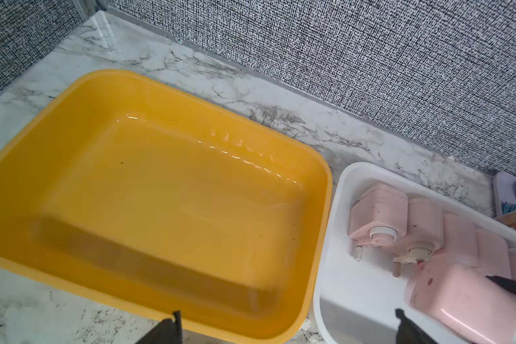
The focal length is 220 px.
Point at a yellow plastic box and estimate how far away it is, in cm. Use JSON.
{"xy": [162, 206], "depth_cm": 30.9}
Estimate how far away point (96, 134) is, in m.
0.321
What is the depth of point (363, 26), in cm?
40.7
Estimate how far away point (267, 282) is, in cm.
30.6
